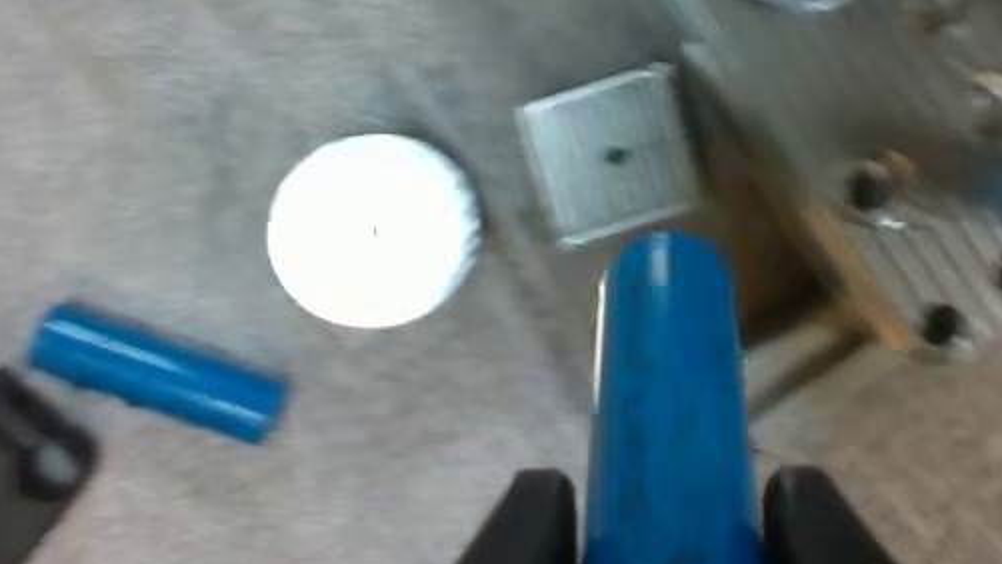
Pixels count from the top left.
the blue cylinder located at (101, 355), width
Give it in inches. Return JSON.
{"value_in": 0.7}
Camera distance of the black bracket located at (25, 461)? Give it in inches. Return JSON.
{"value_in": 12.7}
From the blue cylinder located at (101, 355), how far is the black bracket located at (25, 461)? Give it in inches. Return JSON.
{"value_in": 1.4}
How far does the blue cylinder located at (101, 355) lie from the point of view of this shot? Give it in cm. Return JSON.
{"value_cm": 31.8}
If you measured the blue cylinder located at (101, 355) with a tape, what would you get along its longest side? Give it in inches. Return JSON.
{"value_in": 2.6}
